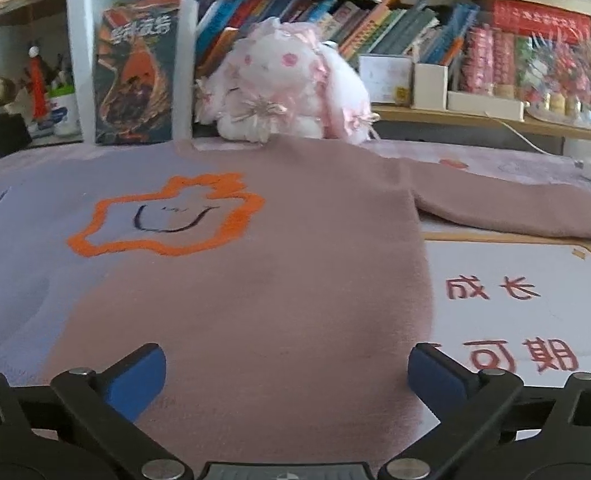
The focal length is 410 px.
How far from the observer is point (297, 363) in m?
0.168

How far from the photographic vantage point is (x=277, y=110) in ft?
1.731

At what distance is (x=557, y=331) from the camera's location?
19.8 centimetres

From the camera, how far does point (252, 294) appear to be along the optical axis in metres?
0.203

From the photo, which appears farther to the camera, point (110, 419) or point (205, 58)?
point (205, 58)

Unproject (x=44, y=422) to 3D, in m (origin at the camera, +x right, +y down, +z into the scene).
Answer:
(-0.051, 0.037, 0.068)

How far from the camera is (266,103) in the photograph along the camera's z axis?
53.3 cm

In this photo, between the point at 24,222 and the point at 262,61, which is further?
the point at 262,61

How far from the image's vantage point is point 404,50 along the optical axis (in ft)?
2.027

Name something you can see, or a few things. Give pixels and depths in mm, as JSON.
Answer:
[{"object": "printed mat", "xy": [550, 302], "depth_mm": 223}, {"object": "pink sleeve", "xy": [550, 212], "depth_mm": 336}]

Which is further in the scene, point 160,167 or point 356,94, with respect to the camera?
point 356,94

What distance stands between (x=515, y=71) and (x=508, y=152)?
0.509 feet

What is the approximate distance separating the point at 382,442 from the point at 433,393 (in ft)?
0.085

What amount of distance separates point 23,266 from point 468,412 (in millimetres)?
290

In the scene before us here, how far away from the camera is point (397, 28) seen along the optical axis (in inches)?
23.90

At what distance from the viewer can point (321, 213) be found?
0.317 m

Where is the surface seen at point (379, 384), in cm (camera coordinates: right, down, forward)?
(3.2, 5.4, 15.0)

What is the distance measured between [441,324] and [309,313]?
0.242 feet
